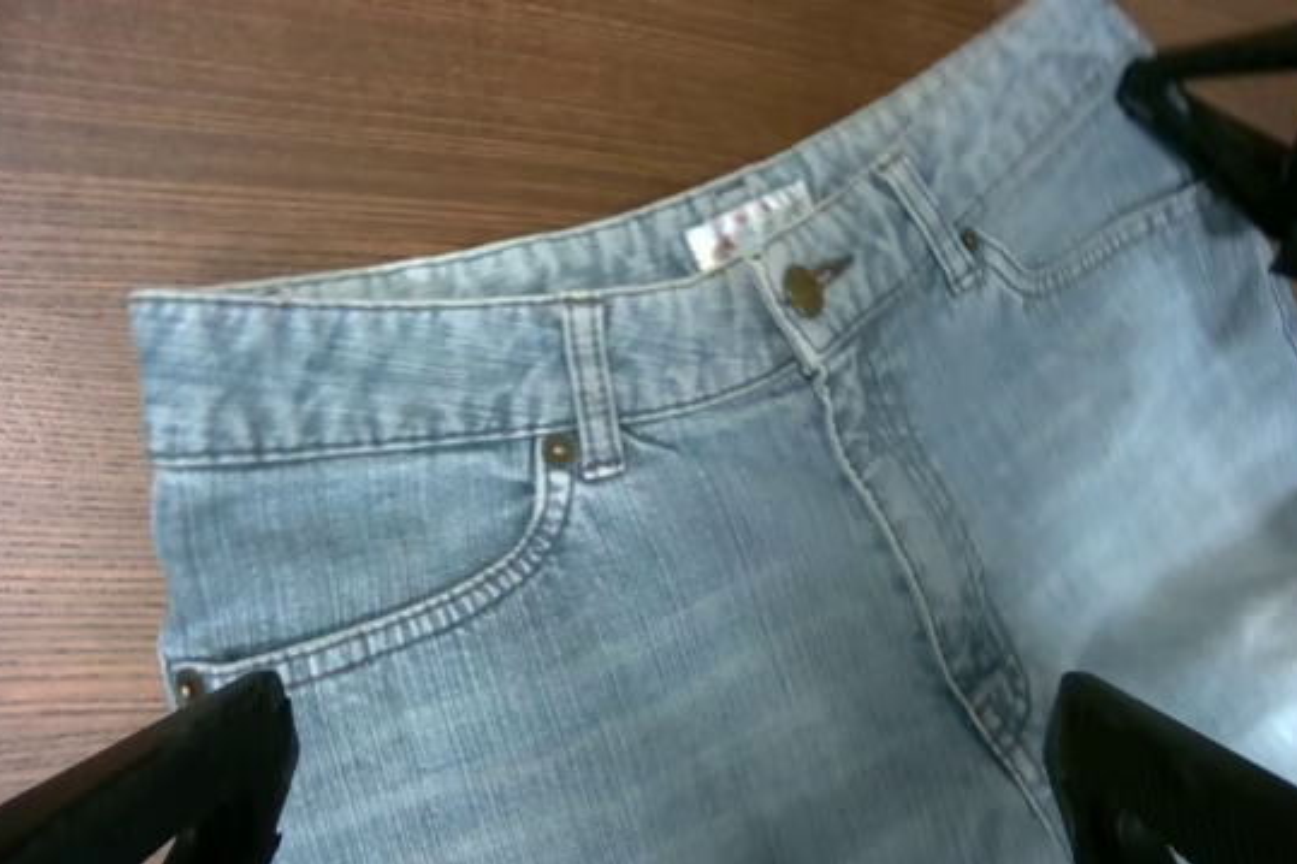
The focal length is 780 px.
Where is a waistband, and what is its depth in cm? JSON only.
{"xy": [566, 328], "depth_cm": 23.3}
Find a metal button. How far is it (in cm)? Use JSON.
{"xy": [807, 292], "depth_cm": 25.9}
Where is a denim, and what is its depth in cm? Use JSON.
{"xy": [694, 648], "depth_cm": 23.9}
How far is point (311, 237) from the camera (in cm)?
21.4
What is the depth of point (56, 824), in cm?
6.0
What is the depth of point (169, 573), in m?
0.20
